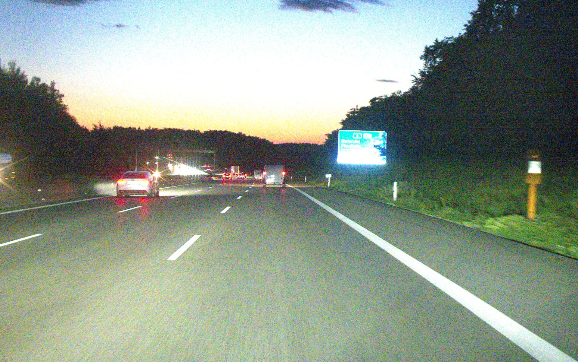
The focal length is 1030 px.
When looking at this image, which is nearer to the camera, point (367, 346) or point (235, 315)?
point (367, 346)

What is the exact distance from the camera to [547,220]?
24548mm

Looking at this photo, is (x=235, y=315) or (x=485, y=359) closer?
(x=485, y=359)

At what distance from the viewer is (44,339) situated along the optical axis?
29.4 feet

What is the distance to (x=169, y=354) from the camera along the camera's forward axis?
8302 millimetres

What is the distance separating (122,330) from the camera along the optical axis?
9.48m

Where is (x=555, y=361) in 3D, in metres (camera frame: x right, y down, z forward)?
(2.15, 1.46, 8.25)

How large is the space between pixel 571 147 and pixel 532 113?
331 inches

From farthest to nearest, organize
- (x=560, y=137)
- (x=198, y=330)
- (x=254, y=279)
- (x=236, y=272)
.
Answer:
(x=560, y=137) → (x=236, y=272) → (x=254, y=279) → (x=198, y=330)

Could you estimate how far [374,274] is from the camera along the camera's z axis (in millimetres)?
14597

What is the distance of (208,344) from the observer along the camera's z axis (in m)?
8.76

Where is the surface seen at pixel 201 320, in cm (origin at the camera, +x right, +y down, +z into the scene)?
(-85, 140, 1023)

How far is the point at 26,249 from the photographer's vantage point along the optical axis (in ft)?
59.6

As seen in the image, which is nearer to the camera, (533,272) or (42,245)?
(533,272)

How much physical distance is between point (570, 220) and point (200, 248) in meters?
10.7

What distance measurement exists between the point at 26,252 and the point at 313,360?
1083cm

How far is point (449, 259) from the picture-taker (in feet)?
56.6

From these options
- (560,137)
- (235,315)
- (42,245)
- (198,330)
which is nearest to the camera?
(198,330)

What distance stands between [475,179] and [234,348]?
4519 cm

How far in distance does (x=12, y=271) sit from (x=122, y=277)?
1766 millimetres

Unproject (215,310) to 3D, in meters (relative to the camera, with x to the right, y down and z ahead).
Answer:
(-0.75, 1.39, 10.88)

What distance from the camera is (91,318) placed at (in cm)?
1025

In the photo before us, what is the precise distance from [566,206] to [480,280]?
1545 cm
